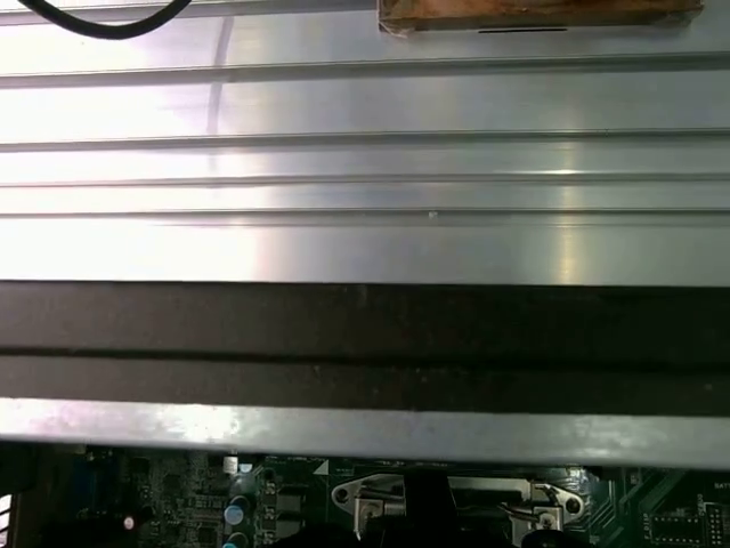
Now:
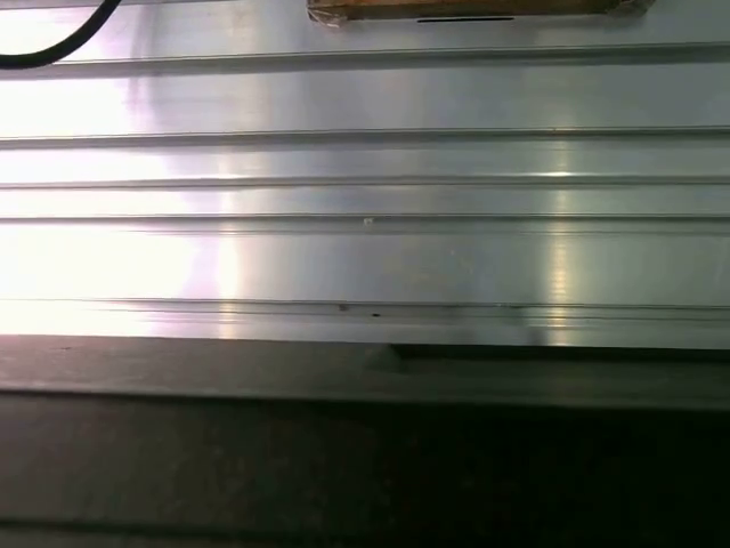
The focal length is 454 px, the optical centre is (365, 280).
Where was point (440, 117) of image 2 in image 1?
[494, 120]
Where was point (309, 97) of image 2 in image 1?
[371, 102]
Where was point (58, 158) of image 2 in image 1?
[137, 157]
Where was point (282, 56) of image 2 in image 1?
[346, 64]
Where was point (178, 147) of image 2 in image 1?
[249, 148]
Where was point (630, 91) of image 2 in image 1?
[670, 97]
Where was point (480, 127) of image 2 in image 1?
[531, 130]
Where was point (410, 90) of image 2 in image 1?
[465, 96]
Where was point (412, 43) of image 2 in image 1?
[468, 53]
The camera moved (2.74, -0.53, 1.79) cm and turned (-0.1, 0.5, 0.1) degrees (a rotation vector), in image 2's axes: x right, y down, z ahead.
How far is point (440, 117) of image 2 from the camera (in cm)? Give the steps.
In image 1: (494, 120)
Lens distortion: small
Corrected for the turn = (494, 120) rotated by (0.1, -0.5, -0.1) degrees = (490, 119)
Disparity in x = 490 − 440 = 50 px
Pixels from centre = 490 − 365 = 125 px
Depth = (focal length × move right − pixels from centre × move ahead) / disparity = (454 × 2.74 − 125 × 1.79) / 50 = (1243.96 − 223.75) / 50 = 1020.21 / 50 = 20.4 cm
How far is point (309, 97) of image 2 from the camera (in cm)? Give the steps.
In image 1: (371, 102)
Lens distortion: small
Corrected for the turn = (371, 102) rotated by (0.1, -0.5, -0.1) degrees = (367, 101)
Disparity in x = 367 − 309 = 58 px
Pixels from centre = 367 − 365 = 2 px
Depth = (focal length × move right − pixels from centre × move ahead) / disparity = (454 × 2.74 − 2 × 1.79) / 58 = (1243.96 − 3.58) / 58 = 1240.38 / 58 = 21.4 cm
